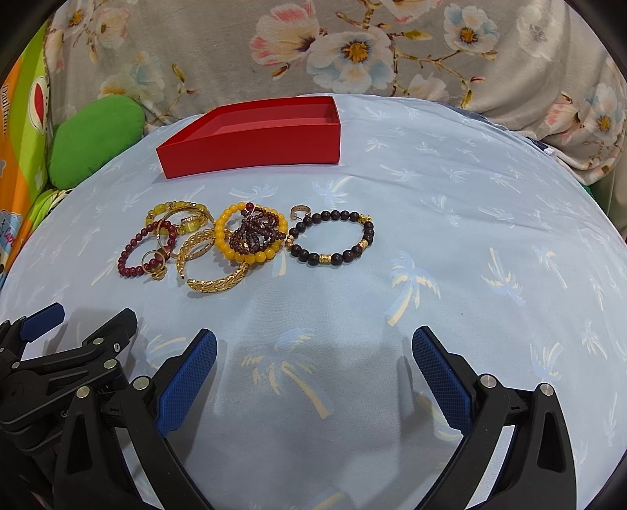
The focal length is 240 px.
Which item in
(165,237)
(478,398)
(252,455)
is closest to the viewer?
(478,398)

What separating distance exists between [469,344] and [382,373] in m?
0.06

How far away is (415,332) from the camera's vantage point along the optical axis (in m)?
0.11

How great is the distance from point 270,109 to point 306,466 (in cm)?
52.6

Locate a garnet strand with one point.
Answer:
(255, 232)

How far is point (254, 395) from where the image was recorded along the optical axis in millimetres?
108

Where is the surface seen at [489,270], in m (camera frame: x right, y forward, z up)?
(0.137, 0.155, -0.005)

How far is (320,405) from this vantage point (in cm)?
10.4

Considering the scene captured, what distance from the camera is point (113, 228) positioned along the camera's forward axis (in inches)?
8.52

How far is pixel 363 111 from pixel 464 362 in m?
0.49

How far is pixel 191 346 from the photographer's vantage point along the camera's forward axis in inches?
3.61

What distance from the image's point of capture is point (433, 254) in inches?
6.58

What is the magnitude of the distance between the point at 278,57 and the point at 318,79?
124 mm

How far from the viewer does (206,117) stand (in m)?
0.36

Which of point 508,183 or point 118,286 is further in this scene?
point 508,183

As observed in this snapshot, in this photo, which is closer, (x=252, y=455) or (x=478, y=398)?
(x=478, y=398)

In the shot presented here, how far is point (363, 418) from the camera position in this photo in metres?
0.10

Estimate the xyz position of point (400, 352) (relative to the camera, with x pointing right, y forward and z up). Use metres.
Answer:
(0.047, 0.121, -0.048)
